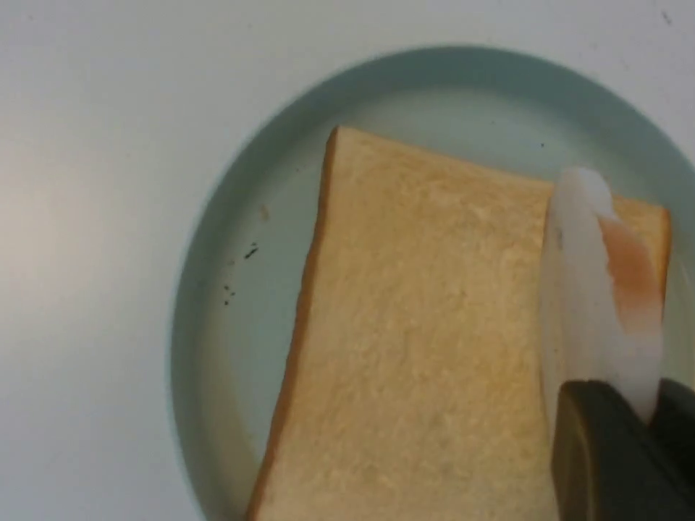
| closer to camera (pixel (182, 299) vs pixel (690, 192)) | pixel (182, 299) |
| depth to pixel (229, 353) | 19.0 centimetres |
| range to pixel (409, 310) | 18.6 centimetres |
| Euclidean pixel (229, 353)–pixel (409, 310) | 5.3 centimetres |
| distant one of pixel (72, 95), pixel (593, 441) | pixel (72, 95) |
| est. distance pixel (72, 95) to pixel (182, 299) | 7.3 centimetres |
